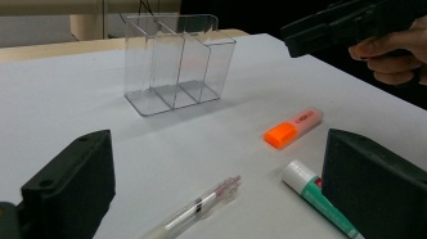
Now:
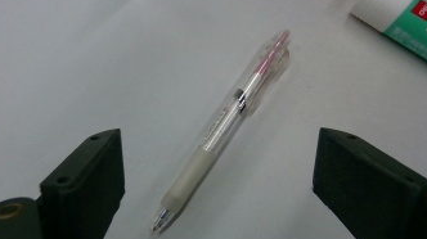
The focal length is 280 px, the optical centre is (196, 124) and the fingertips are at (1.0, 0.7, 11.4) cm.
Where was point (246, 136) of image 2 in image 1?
[195, 233]
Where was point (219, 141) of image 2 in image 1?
[176, 226]
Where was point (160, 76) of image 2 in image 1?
[148, 177]
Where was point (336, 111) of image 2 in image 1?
[264, 234]
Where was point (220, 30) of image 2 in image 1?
[196, 164]
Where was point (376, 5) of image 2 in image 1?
[294, 174]
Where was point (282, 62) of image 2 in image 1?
[232, 193]
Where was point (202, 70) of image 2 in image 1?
[178, 181]
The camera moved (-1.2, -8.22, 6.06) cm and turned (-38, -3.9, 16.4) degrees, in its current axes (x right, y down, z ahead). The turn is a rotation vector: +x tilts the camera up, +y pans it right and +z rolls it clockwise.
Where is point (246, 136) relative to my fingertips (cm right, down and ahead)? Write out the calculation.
Match in image 1: (195, 233)
Lens distortion: small
Without the rotation = (195, 233) rotated by (38, 3.9, -16.4) degrees = (217, 35)
Parallax in y = 35 - 136 = -101 px
Pixels from centre = 35 - 124 = -89 px
Depth = (focal length * move down - pixels from centre * move ahead) / parallax = (280 * (-8.22) - (-89) * 6.06) / (-101) = (-2301.6 - (-539.34)) / (-101) = -1762.26 / (-101) = 17.4 cm
Right of the camera = (x - centre x) * depth / focal length = (246 - 196) * 17.4 / 280 = 3.1 cm
Down from the camera = (y - centre y) * depth / focal length = (136 - 124) * 17.4 / 280 = 0.7 cm
Offset = (right, down, depth) - fingertips = (3.1, 0.7, 17.4) - (1.0, 0.7, 11.4) = (2.1, 0.0, 6.0) cm
Is that point where the fingertips would close? no
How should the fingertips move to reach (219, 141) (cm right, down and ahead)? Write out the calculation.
Match in image 1: (176, 226)
Lens distortion: small
Without the rotation = (176, 226) rotated by (38, 3.9, -16.4) degrees = (198, 34)
Parallax in y = 34 - 141 = -107 px
Pixels from centre = 34 - 124 = -90 px
Depth = (focal length * move down - pixels from centre * move ahead) / parallax = (280 * (-8.22) - (-90) * 6.06) / (-107) = (-2301.6 - (-545.4)) / (-107) = -1756.2 / (-107) = 16.4 cm
Right of the camera = (x - centre x) * depth / focal length = (219 - 196) * 16.4 / 280 = 1.3 cm
Down from the camera = (y - centre y) * depth / focal length = (141 - 124) * 16.4 / 280 = 1.0 cm
Offset = (right, down, depth) - fingertips = (1.3, 1.0, 16.4) - (1.0, 0.7, 11.4) = (0.3, 0.3, 5.0) cm
Is that point where the fingertips would close? no
